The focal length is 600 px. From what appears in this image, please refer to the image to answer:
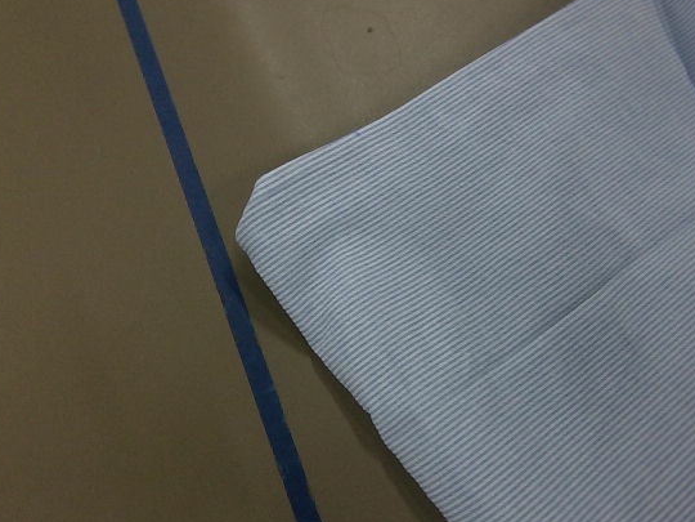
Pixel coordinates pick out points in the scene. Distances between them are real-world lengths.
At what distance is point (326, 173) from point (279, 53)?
3.44 inches

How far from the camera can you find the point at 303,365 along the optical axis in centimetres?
27.1

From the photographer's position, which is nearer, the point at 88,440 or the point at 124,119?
the point at 88,440

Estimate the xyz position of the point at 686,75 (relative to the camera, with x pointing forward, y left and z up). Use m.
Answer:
(0.344, -0.199, 0.109)

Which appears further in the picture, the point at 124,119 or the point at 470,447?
the point at 124,119

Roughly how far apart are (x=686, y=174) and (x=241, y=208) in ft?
0.79

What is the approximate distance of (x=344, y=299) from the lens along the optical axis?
10.46 inches

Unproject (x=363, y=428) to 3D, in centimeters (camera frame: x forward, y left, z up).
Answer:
(26.4, -0.7, -7.4)

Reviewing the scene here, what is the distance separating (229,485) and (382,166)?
0.519ft

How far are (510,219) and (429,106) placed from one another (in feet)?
0.23

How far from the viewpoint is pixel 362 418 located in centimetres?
26.5

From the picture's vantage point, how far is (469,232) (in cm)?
28.3

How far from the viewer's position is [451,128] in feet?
0.98

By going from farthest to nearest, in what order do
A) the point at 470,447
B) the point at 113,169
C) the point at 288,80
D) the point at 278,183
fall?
the point at 288,80
the point at 113,169
the point at 278,183
the point at 470,447

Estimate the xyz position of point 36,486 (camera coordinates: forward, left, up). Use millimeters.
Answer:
(247, 126, -92)

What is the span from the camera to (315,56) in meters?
0.33

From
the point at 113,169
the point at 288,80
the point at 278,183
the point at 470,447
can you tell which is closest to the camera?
the point at 470,447

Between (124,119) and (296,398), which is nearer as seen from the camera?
(296,398)

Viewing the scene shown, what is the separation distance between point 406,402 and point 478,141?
136 millimetres

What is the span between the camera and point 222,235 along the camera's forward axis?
0.29 meters

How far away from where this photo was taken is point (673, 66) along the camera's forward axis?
34.4cm

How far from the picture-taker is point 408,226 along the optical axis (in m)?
0.28

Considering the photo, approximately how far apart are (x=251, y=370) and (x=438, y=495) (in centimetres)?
9.7
